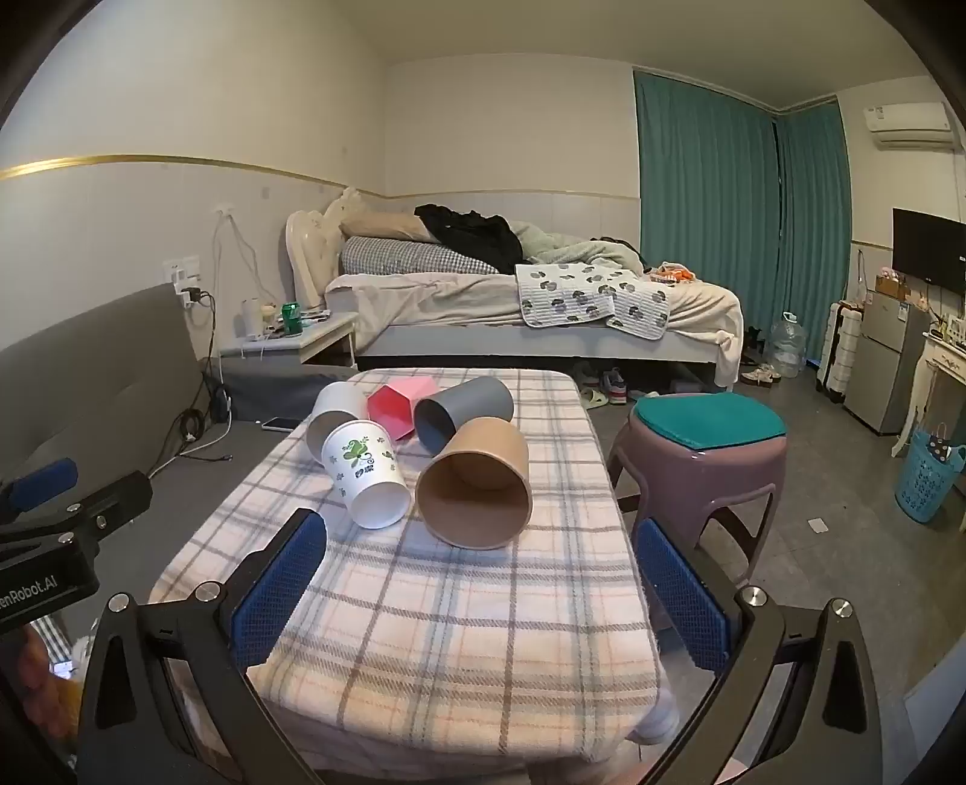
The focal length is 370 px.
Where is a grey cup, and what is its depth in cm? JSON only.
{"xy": [484, 396], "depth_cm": 41.3}
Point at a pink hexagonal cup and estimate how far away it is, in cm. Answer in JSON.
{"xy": [390, 404], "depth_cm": 42.9}
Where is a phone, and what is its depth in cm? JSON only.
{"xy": [279, 423], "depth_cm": 89.8}
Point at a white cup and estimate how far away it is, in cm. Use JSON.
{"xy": [357, 451], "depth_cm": 30.5}
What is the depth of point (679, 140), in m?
2.277
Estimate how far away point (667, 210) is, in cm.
256.2
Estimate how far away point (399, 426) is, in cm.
43.5
